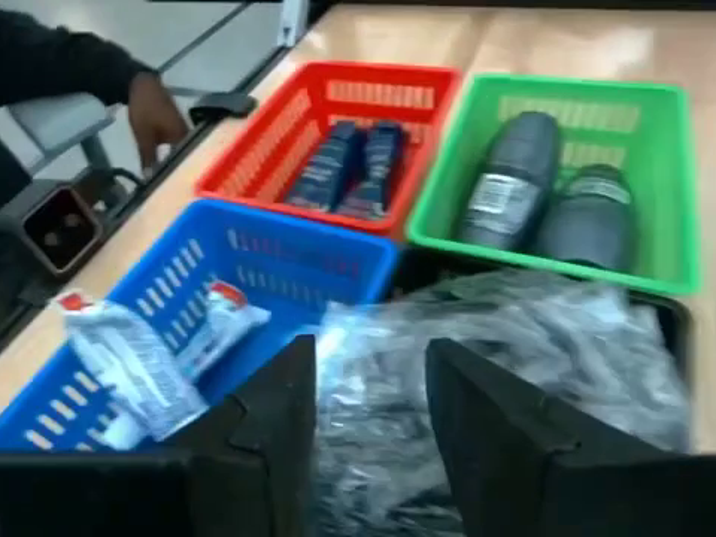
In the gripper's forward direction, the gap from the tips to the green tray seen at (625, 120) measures 193 mm.
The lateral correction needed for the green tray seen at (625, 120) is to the right.
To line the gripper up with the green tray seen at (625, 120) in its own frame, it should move 164 mm right and 40 mm up.
